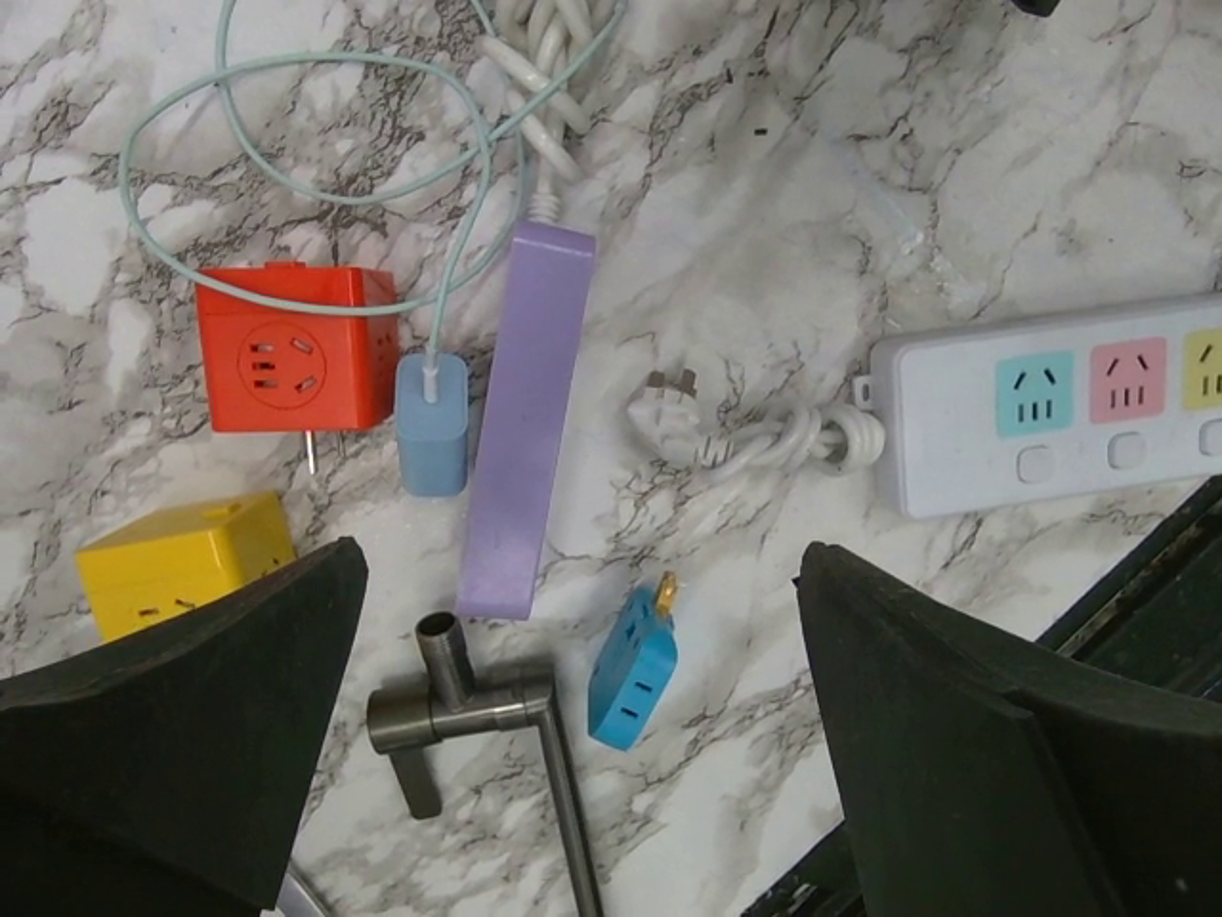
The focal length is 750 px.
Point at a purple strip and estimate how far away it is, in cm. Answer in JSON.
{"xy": [548, 256], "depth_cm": 27.4}
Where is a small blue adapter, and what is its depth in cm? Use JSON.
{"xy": [638, 658], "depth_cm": 29.9}
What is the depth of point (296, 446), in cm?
33.3
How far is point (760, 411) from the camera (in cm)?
34.3
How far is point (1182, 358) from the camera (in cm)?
31.9
